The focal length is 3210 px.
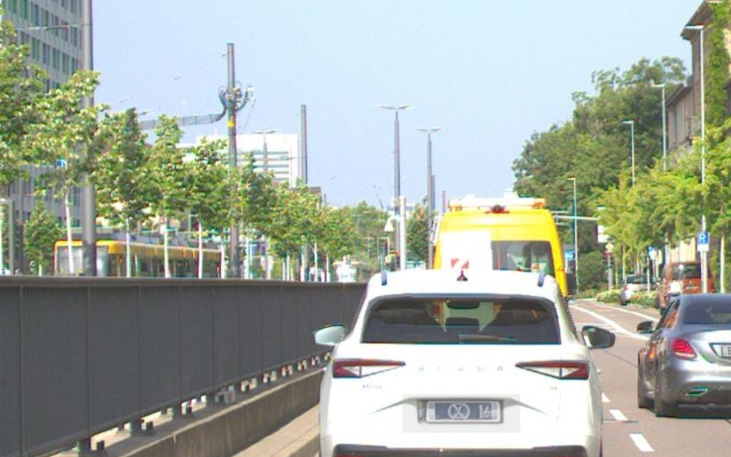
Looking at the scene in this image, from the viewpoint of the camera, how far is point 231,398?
2597 centimetres

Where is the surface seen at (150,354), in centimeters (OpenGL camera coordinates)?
(-133, -77, -1991)

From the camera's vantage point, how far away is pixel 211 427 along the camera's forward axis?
21860 millimetres

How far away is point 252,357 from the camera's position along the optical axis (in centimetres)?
2664

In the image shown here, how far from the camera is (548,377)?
1946cm

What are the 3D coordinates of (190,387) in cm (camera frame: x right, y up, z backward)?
(-119, -108, -2204)

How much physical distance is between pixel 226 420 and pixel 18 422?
27.9ft

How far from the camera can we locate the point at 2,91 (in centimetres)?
6080

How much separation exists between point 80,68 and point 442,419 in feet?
137

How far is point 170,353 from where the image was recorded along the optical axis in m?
20.9

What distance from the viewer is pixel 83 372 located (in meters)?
17.0

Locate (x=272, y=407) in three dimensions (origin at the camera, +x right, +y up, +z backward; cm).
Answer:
(-75, -145, -2606)

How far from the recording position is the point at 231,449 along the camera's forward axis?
22869mm

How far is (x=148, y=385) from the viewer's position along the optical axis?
19.8 meters

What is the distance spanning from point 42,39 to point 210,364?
37.8 m
